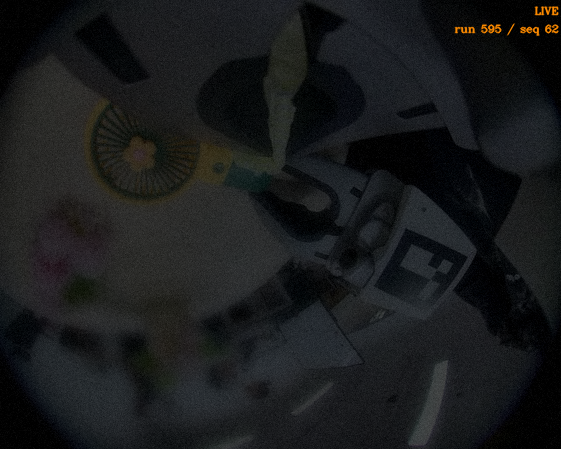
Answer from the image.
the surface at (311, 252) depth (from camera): 13.3 centimeters
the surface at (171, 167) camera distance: 7.7 centimeters
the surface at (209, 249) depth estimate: 19.1 centimeters
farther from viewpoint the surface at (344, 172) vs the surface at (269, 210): the surface at (269, 210)
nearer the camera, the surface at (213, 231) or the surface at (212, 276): the surface at (213, 231)
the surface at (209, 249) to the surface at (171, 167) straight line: 14.4 centimeters
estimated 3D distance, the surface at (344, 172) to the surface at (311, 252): 8.2 centimeters
